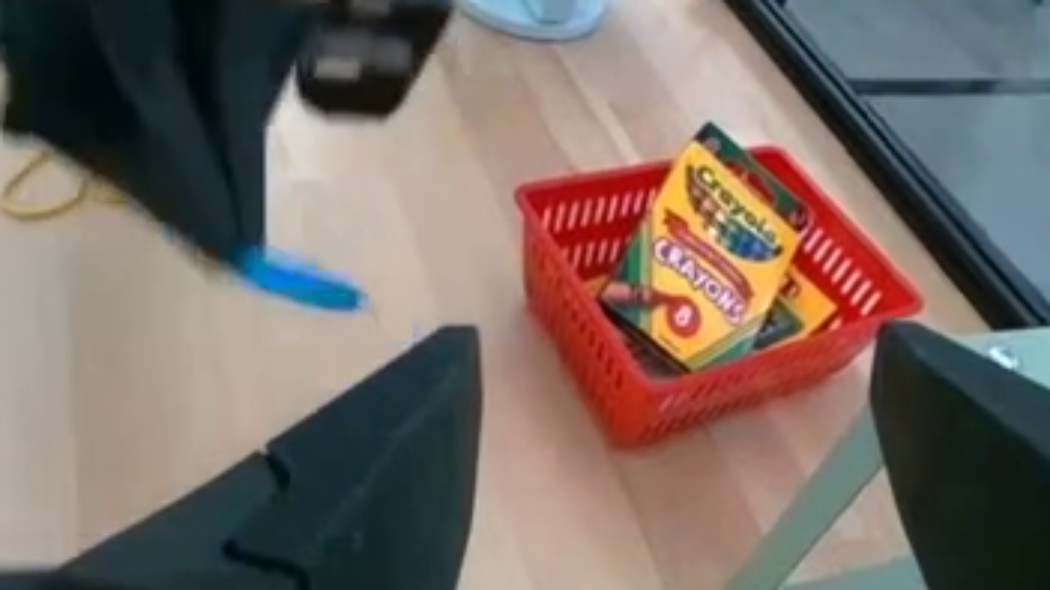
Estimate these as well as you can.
> Which way should the yellow box at (695, 286) slide to get closer to the centre of the photo, left or right?
Left.
> For the yellow box at (695, 286) to come late in a sideways sweep across the picture, which side should the sweep start on, right or left?
Left.
